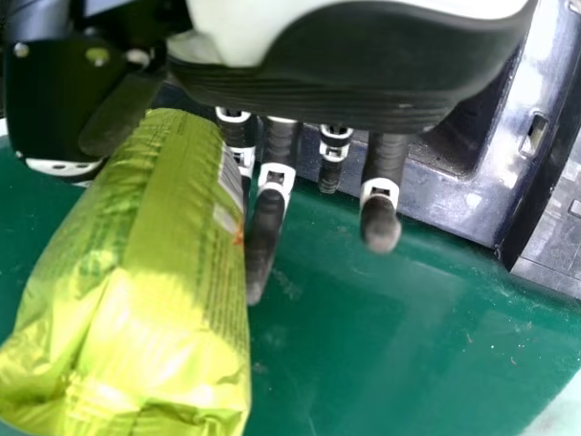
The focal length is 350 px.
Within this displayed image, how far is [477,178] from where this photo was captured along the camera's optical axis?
7.65 inches

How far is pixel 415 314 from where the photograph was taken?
0.482ft

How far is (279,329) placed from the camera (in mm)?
122

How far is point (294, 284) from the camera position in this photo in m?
0.147

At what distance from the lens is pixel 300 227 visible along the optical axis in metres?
0.194

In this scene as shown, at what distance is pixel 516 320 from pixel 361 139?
0.141 metres

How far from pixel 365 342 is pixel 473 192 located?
0.421ft

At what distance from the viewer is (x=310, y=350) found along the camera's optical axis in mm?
115

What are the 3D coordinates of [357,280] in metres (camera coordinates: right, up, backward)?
(0.031, -0.029, -0.160)

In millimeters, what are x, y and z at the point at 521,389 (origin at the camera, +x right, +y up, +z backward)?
(91, -71, -112)

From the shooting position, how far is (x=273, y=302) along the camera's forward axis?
13.4cm

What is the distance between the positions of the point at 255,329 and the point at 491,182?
0.540ft

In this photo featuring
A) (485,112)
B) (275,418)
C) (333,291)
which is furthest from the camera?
(485,112)

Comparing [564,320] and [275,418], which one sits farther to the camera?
[564,320]

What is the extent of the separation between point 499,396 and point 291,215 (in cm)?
14.1

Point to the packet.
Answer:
(143, 283)

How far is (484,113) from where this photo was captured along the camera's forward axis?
19.2 cm

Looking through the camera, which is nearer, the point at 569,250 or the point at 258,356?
the point at 258,356
